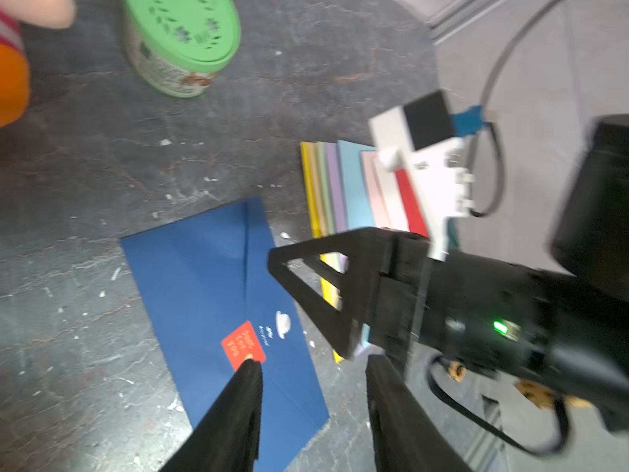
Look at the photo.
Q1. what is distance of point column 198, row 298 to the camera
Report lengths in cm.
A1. 20.2 centimeters.

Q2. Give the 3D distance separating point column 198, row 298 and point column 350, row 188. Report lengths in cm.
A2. 19.2 centimeters.

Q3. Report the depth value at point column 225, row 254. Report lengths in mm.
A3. 217 millimeters.

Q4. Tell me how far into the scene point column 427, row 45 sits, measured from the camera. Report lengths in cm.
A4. 49.1 centimeters.

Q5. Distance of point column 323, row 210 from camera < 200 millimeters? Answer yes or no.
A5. No.

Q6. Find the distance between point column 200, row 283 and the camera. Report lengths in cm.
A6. 20.4 centimeters.

